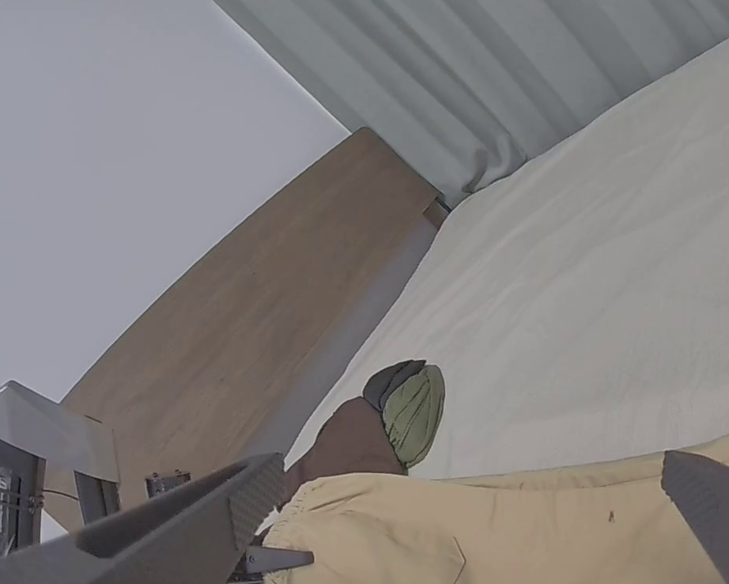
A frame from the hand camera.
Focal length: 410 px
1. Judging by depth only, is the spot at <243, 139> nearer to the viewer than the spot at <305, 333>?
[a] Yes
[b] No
[b] No
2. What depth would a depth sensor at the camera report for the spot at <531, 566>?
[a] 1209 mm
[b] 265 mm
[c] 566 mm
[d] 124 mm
[b] 265 mm
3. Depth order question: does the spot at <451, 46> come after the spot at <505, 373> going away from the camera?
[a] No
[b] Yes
[b] Yes
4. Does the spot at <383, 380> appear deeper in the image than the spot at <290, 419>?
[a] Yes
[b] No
[b] No
